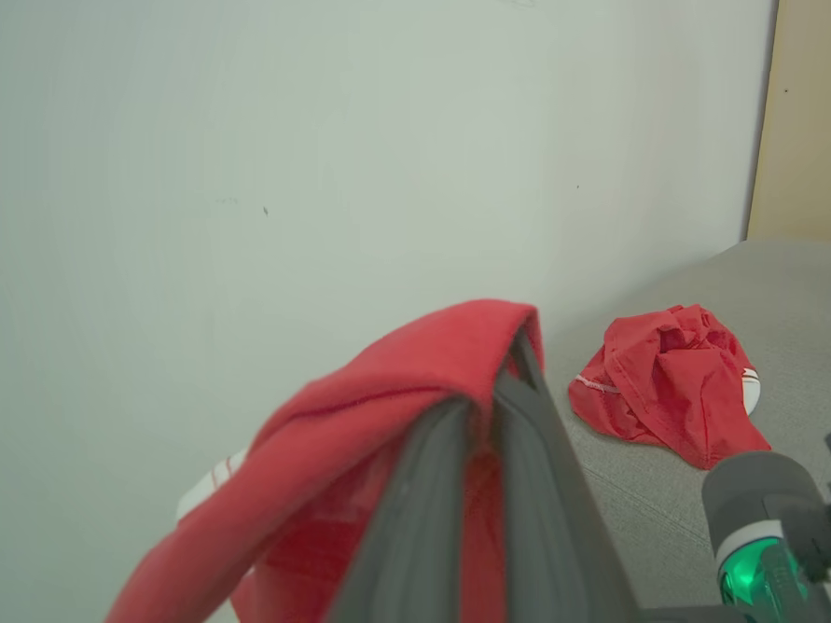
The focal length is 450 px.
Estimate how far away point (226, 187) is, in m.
0.475
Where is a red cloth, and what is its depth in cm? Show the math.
Pixel: (659, 397)
Edges: (575, 412), (741, 377)
Size in the image = sqrt((741 - 575)^2 + (412 - 377)^2) = 170 px
Physical size ≈ 19.3 cm
Depth = focal length * physical size / size in the image = 450 * 19.3 / 170 = 51.1 cm
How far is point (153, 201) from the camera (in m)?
0.434
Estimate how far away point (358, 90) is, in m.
0.545
